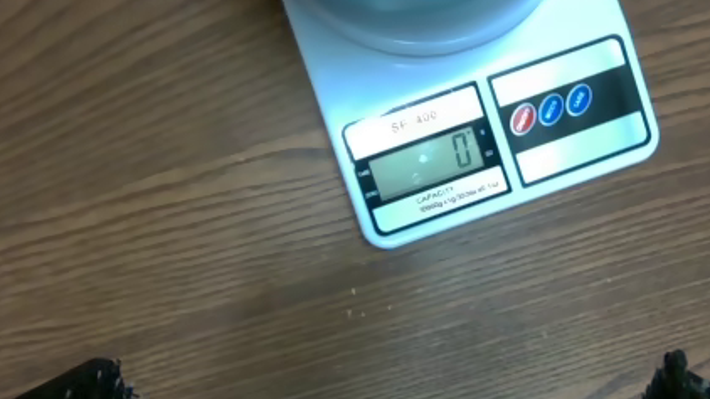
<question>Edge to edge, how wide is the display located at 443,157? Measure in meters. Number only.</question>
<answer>0.021</answer>
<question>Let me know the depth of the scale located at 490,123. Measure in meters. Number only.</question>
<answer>0.260</answer>
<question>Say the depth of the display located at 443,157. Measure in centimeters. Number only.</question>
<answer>26.0</answer>
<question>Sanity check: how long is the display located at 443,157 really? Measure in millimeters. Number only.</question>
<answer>51</answer>
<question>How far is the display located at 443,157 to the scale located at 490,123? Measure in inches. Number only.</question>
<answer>1.1</answer>
